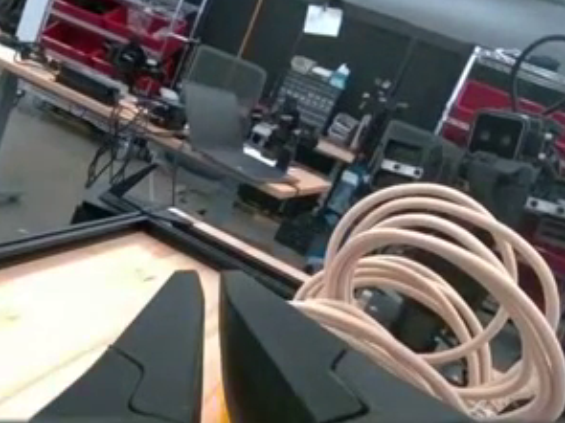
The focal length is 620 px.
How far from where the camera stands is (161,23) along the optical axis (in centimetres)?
303.6

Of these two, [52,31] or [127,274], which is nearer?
[127,274]

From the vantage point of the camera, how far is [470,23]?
5.028 m

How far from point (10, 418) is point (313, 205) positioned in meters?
2.131

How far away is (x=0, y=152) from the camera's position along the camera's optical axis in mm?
3907

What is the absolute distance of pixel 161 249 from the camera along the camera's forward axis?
794mm

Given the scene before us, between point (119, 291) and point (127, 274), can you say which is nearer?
point (119, 291)

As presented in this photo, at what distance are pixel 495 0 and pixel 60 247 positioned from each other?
196.64 inches

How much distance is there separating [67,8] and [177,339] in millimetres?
3065

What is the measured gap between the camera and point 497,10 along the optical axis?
16.430 feet

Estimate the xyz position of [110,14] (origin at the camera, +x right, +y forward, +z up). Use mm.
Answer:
(-851, 2958, 983)

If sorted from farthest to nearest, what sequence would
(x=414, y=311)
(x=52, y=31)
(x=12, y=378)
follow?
(x=52, y=31)
(x=414, y=311)
(x=12, y=378)

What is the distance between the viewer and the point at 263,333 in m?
0.081

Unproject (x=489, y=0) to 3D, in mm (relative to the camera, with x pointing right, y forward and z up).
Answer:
(1522, 5016, 1594)

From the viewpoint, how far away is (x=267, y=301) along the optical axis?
0.304 feet

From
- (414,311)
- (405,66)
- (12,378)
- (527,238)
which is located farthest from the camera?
(405,66)

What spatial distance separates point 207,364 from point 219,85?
194.8cm

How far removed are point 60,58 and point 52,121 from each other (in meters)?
2.812

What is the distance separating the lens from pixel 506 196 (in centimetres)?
57.2

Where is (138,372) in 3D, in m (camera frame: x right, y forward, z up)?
(-0.016, 0.068, -0.018)

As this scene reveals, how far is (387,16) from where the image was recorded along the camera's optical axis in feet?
16.285

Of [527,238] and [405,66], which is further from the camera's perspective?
[405,66]

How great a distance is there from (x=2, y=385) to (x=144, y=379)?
0.383 meters
